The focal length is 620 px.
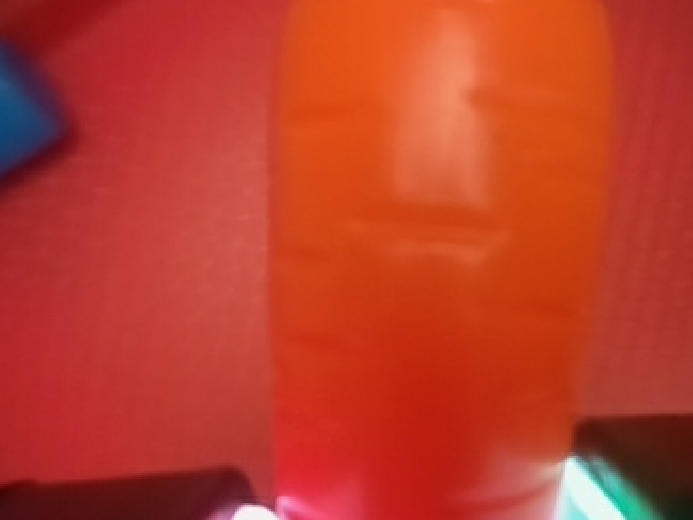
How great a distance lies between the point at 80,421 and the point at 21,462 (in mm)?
27

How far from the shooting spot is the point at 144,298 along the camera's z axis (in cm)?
21.6

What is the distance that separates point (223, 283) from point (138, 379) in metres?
0.04

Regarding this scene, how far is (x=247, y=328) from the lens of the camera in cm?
21.5

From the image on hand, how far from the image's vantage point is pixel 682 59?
0.669 ft

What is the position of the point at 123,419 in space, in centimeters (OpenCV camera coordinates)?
(-7.7, 5.5, 21.9)

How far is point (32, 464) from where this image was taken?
0.22 metres

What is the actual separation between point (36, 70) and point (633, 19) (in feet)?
0.65

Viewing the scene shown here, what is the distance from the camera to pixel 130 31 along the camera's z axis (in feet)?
0.69

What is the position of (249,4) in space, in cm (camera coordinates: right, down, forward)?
(-3.2, -8.3, 20.9)

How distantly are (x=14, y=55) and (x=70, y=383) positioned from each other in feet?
0.35

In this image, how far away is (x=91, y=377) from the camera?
218mm

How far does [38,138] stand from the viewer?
0.20m

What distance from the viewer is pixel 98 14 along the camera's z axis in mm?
210

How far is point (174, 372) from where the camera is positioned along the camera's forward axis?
21.7cm

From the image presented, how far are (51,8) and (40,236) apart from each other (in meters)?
0.07

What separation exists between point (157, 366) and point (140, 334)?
1.2 cm

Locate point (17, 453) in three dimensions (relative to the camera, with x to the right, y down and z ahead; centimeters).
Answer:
(-11.5, 6.7, 22.1)
